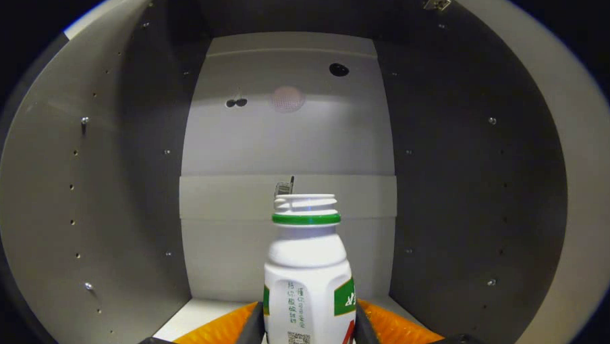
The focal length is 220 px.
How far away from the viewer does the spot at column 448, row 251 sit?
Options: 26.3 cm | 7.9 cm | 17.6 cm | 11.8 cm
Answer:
17.6 cm
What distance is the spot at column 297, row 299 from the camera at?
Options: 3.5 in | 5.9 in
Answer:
3.5 in
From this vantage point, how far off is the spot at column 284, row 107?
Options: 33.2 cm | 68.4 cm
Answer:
33.2 cm
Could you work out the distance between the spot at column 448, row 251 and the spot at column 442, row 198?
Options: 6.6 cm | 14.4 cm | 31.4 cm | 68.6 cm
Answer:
6.6 cm
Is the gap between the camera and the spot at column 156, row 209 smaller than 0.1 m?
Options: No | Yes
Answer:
No
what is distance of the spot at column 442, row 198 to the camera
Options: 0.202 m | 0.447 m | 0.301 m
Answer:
0.202 m
